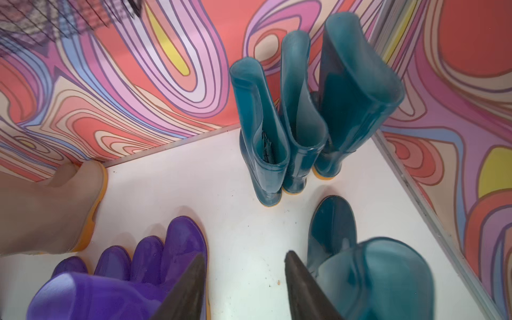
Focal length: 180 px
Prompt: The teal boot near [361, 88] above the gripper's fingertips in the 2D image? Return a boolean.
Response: true

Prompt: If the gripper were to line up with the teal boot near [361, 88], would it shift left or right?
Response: right

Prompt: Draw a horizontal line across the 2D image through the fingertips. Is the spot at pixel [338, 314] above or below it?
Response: below

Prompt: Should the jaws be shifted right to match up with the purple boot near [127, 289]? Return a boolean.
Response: false

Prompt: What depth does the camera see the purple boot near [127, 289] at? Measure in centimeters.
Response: 21.2 cm

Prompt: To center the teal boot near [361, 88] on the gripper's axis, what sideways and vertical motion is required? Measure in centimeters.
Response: 13.1 cm right / 6.5 cm up

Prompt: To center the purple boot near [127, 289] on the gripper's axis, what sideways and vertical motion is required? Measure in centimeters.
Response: 14.3 cm left / 13.5 cm down

